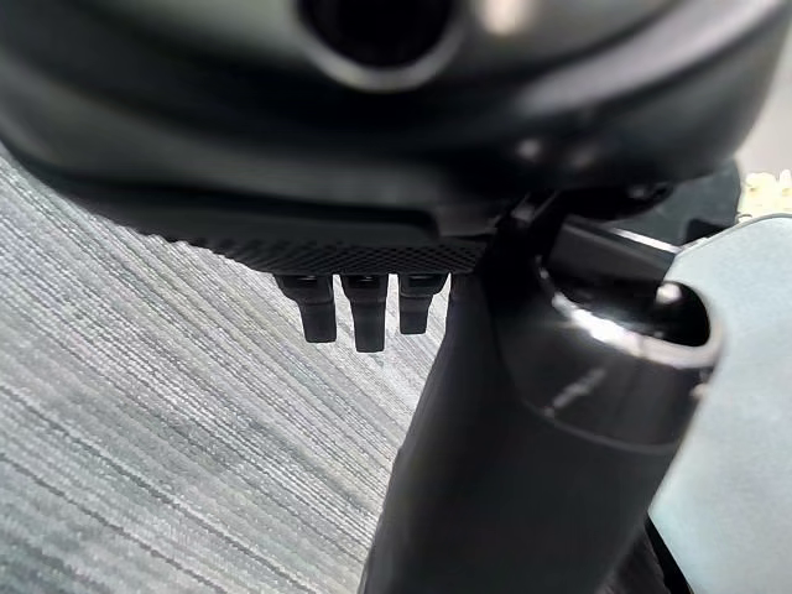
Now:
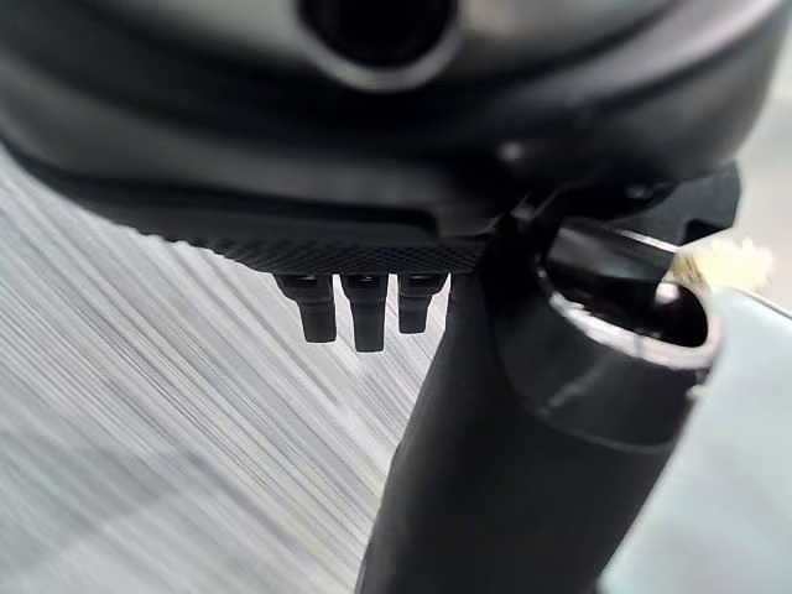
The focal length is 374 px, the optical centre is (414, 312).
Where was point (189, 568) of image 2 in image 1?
[266, 563]
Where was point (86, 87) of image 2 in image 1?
on the gripper
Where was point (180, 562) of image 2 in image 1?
[255, 557]
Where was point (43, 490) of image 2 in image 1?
[100, 494]
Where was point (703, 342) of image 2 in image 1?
on the gripper
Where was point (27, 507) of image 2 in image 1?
[84, 515]
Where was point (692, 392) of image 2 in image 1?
on the gripper
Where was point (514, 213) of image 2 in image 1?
on the gripper
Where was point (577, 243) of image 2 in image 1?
moved
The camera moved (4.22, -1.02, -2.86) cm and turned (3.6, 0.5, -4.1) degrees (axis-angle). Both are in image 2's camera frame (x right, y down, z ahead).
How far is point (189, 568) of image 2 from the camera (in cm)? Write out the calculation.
In image 1: (266, 563)
Lens distortion: small
Without the rotation = (266, 563) rotated by (-3.6, -0.5, 4.1) degrees = (236, 588)
Shift in x = 236 - 189 = 47 px
Pixels from centre = 236 - 414 = -178 px
Depth = (focal length * move right - pixels from centre * move ahead) / shift = (374 * 4.22 - (-178) * (-2.86)) / 47 = (1578.28 - 509.08) / 47 = 1069.2 / 47 = 22.7 cm
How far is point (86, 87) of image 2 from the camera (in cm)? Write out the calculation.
In image 1: it moves with the camera, so can't triangulate
Depth ~ 4.4 cm
